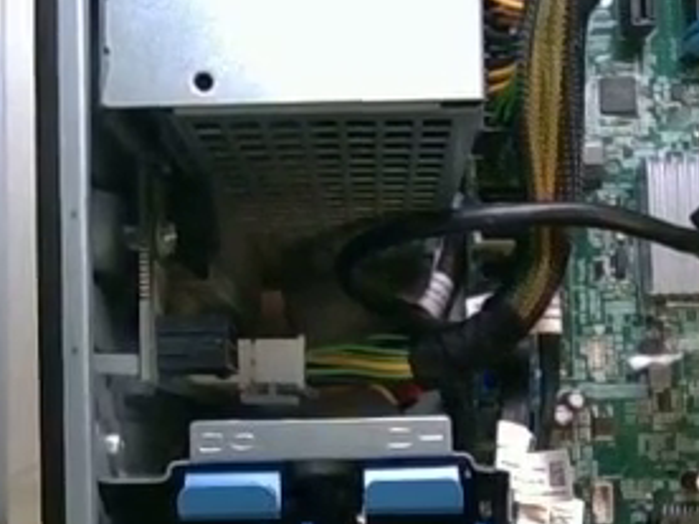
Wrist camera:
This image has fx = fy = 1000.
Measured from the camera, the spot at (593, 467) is 303 mm away.
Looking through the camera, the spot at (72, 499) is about 155 mm away.
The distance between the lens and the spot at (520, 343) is 241 mm.
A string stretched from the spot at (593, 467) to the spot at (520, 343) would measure 83 mm.
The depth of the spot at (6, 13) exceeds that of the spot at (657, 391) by 58 mm.
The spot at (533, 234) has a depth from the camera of 239 mm.
